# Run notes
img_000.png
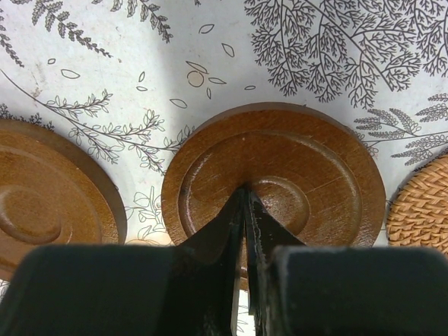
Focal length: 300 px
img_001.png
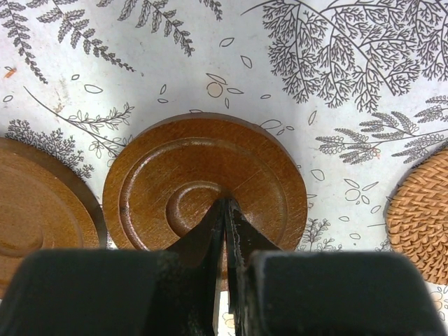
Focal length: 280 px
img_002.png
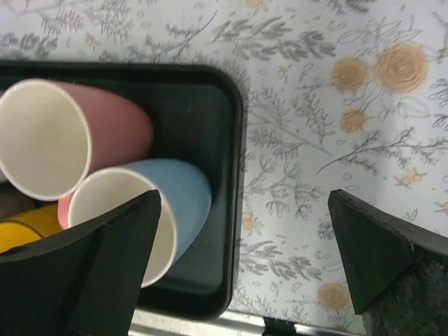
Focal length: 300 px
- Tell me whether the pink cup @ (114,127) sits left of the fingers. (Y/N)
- Y
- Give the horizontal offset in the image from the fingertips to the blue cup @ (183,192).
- Left 4.3 cm
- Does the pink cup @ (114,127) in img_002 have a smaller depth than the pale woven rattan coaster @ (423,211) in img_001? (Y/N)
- N
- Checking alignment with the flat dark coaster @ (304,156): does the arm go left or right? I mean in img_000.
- Right
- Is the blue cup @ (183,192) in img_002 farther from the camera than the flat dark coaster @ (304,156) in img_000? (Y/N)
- Y
